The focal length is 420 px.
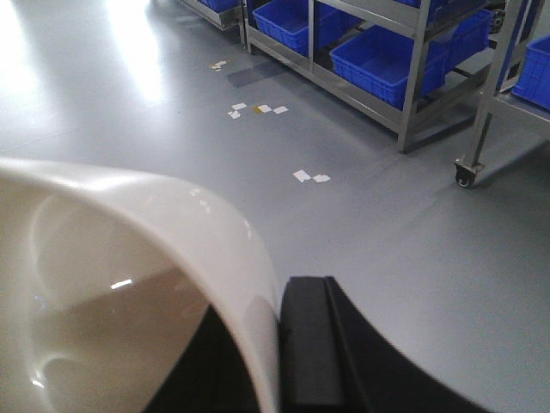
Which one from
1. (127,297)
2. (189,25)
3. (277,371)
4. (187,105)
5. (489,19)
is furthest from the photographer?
(189,25)

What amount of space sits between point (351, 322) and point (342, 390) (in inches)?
0.71

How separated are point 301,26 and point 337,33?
0.947ft

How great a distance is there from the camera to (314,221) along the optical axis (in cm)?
147.2

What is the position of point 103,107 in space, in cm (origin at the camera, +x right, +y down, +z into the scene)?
(-85.7, -42.6, 214.5)

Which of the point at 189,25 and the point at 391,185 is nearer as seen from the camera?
the point at 391,185

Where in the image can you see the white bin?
(129,224)

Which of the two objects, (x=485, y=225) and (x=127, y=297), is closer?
(x=127, y=297)

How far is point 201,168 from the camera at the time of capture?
1.73 meters

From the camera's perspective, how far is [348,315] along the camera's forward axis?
9.7 cm

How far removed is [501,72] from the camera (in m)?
1.29

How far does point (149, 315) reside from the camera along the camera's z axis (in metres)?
0.17

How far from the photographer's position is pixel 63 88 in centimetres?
231.9

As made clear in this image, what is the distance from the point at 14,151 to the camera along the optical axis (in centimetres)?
192.8

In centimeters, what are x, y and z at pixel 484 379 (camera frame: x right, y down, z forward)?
(51.3, 45.8, 104.4)

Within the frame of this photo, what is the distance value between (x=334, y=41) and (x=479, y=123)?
1.03 metres

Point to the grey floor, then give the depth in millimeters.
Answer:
(412, 250), 1353 millimeters

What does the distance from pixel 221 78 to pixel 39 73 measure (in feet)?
3.53

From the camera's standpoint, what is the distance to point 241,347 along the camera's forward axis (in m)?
0.08
